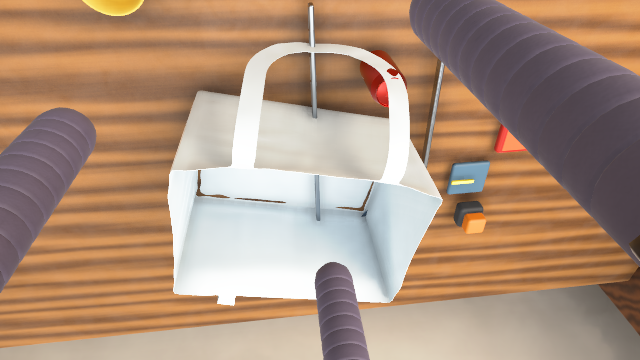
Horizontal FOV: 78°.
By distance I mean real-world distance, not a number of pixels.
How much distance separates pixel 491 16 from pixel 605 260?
1.19m

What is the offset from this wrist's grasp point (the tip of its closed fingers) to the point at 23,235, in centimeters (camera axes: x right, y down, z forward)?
(-5.0, 2.2, -5.5)

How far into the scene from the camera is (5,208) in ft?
0.28

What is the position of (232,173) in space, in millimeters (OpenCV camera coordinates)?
(-161, -12, 722)

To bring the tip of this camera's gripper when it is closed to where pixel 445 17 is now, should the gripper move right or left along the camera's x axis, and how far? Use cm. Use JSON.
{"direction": "right", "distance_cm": 4.2}

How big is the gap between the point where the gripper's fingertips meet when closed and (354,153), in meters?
0.45

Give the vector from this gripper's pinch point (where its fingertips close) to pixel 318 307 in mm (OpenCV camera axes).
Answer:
(13, 62, 20)

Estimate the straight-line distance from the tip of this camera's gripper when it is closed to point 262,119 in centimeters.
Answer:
47.2

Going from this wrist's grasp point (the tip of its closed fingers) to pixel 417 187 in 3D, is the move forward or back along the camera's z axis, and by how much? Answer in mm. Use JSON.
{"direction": "forward", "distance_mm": 388}

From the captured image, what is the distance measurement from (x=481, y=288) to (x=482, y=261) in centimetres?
11.1

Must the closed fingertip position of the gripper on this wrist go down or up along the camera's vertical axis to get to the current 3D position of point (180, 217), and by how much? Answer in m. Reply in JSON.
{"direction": "down", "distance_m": 0.065}

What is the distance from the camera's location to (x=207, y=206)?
735 millimetres

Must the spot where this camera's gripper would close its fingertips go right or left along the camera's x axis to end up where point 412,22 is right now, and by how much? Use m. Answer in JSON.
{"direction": "right", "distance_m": 0.039}

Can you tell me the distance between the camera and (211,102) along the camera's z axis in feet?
1.95

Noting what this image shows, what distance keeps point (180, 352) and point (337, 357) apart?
4.206 feet

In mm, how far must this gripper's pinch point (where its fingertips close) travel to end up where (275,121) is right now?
473

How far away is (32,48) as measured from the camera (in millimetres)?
557

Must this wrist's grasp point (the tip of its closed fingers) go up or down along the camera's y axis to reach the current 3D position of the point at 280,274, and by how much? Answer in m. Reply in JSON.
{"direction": "down", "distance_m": 0.162}

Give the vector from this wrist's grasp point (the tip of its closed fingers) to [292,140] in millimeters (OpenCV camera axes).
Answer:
(-27, -48, 437)

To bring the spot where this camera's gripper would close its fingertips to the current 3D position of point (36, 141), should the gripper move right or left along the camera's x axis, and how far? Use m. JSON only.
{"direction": "left", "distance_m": 0.060}
